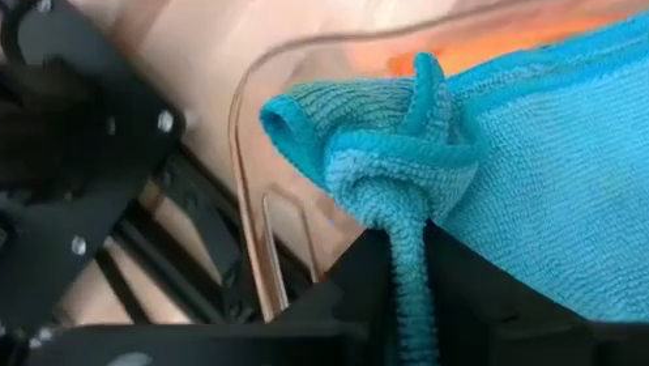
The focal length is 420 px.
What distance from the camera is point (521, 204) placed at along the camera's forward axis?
0.554 feet

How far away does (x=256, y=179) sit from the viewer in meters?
0.261

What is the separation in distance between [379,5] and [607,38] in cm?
11.2

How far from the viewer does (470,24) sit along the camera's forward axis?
0.683ft

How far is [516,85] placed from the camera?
17.4cm

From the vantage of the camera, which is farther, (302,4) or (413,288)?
(302,4)

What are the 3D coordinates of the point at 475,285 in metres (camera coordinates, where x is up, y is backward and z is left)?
(-0.017, -0.068, -0.025)

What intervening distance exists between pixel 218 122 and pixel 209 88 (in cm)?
2.2

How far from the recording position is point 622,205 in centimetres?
16.6

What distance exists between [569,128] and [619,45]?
0.043m

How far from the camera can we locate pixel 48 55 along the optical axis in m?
0.261

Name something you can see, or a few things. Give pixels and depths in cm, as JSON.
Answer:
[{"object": "light blue towel", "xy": [590, 175], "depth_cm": 16.9}]

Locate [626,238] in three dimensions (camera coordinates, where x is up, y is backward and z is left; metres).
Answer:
(-0.023, -0.165, -0.124)

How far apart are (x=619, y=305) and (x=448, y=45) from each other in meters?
0.142

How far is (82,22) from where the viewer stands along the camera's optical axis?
0.838ft

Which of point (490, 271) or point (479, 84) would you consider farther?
point (479, 84)

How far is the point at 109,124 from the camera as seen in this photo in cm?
26.0
